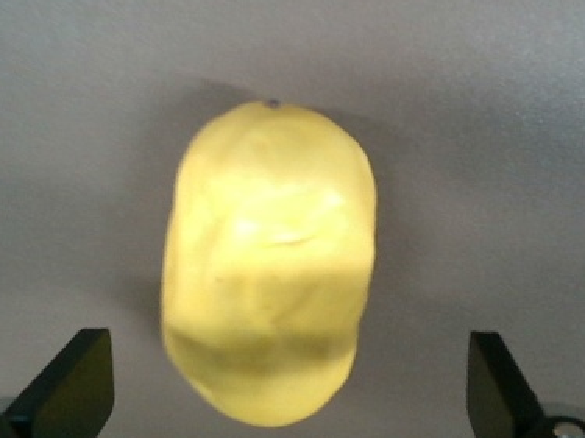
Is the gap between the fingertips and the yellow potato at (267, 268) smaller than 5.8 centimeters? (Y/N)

Y

